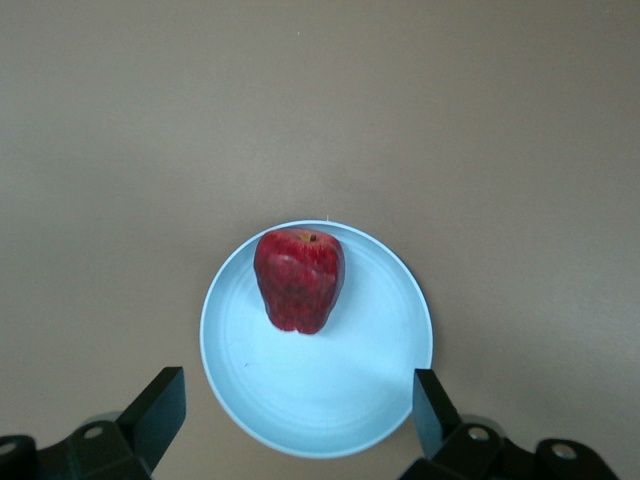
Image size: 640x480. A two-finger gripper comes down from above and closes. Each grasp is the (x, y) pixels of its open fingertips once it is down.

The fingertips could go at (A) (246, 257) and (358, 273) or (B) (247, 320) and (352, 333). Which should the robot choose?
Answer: A

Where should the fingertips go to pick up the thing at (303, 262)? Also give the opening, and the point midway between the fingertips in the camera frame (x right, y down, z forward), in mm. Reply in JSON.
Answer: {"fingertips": [[247, 271], [355, 280]], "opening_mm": 86, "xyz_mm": [-18, 24, 302]}

